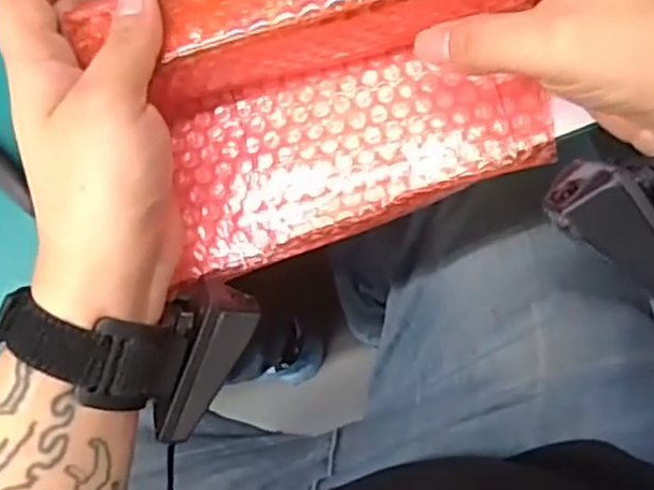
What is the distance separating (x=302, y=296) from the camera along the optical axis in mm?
962

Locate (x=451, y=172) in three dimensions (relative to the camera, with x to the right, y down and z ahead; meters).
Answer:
(0.056, -0.033, 0.330)

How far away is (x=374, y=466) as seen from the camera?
1.553 ft

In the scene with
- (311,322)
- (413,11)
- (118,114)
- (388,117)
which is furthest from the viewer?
(311,322)

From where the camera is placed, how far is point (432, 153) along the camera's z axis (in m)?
0.331

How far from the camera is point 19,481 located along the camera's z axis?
10.49 inches

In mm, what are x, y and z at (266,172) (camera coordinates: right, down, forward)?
(-29, -34, 340)

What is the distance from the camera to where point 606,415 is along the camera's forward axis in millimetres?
462

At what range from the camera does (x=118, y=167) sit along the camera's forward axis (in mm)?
257

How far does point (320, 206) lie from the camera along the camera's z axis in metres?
0.335

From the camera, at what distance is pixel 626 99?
0.834 ft

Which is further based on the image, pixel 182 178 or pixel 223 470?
pixel 223 470

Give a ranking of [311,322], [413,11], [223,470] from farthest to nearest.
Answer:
[311,322] → [223,470] → [413,11]

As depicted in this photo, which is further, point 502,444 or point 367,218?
point 502,444

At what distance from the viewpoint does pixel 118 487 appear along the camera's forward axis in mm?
297

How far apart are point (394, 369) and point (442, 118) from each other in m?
0.275

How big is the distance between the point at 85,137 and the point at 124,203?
27 mm

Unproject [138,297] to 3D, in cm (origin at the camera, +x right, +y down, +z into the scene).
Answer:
(-7.3, 2.0, 28.0)

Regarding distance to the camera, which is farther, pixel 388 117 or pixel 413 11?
pixel 388 117

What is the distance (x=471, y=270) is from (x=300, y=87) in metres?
0.239

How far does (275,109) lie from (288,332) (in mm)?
628

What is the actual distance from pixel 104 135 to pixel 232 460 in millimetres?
350

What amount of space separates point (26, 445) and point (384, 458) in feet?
0.886
